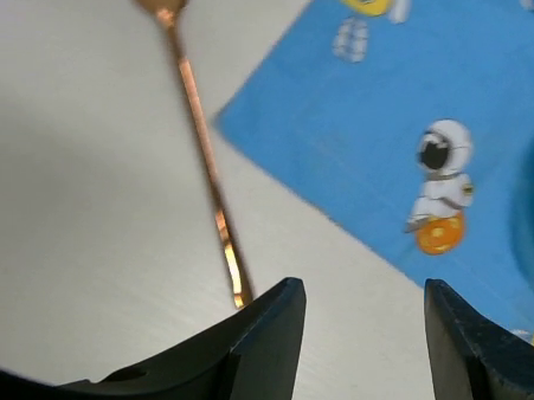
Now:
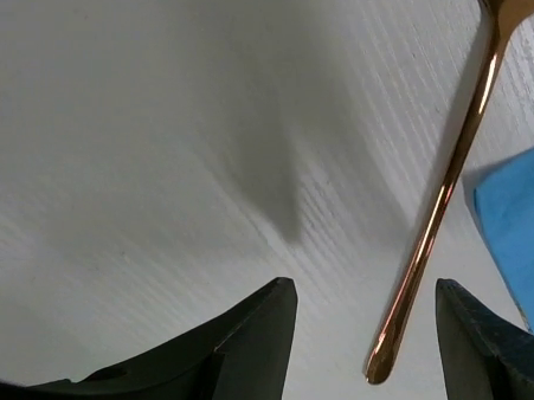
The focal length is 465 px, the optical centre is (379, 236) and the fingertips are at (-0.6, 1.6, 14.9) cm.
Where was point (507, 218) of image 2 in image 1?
[252, 138]
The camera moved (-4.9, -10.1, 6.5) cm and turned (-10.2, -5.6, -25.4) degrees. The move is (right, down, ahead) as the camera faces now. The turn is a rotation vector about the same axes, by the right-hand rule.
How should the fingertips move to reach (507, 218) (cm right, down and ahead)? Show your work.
Match in image 1: (252, 138)
Lens distortion: small
Corrected for the turn = (252, 138) rotated by (10.2, 5.6, 25.4) degrees = (367, 14)
Shift in y = 14 - 218 = -204 px
Pixels from centre = 14 - 236 = -222 px
Depth = (focal length * move down - pixels from centre * move ahead) / shift = (465 * (-10.1) - (-222) * 6.5) / (-204) = (-4696.5 - (-1443)) / (-204) = -3253.5 / (-204) = 15.9 cm
Right of the camera = (x - centre x) * depth / focal length = (507 - 379) * 15.9 / 465 = 4.4 cm
Down from the camera = (y - centre y) * depth / focal length = (218 - 236) * 15.9 / 465 = -0.6 cm
Offset = (right, down, depth) - fingertips = (4.4, -0.6, 15.9) - (-0.6, 1.6, 14.9) = (5.0, -2.2, 1.0) cm
If I closed now, would that point be between the fingertips? no
